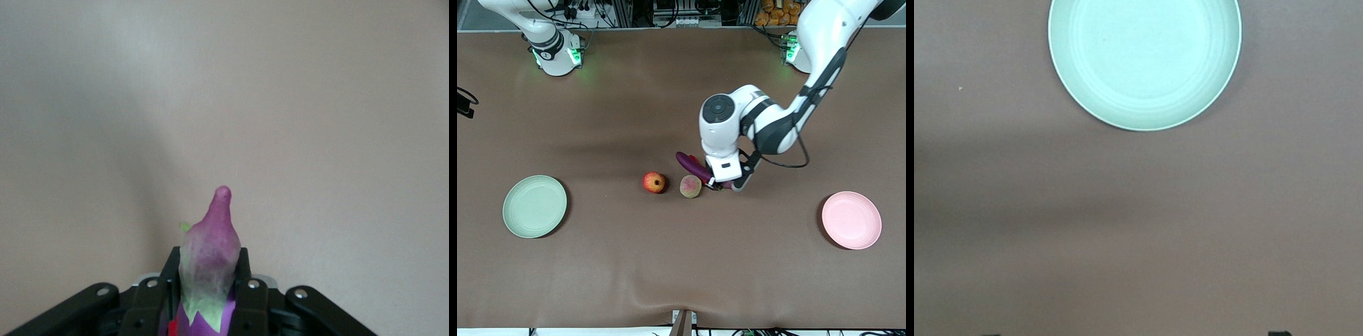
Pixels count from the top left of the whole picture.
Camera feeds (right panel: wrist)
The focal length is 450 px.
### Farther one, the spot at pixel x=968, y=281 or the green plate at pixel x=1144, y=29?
the spot at pixel x=968, y=281

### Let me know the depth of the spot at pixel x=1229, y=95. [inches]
21.9 in

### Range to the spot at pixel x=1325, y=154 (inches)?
22.3 in

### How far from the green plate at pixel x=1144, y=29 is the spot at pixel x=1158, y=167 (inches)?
6.8 in

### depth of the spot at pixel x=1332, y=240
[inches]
23.4 in

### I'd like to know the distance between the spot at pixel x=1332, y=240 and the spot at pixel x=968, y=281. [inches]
20.1 in

